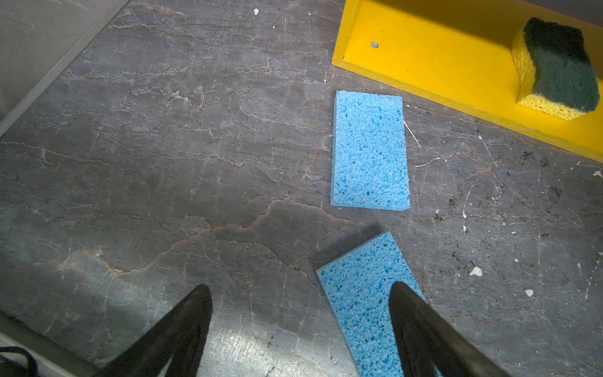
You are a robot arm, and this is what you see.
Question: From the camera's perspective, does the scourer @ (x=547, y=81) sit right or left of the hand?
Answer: right

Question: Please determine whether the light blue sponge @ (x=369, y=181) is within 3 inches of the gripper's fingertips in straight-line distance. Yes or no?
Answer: no

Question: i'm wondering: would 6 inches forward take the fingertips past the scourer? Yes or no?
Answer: no

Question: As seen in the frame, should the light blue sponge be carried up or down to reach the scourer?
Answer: up

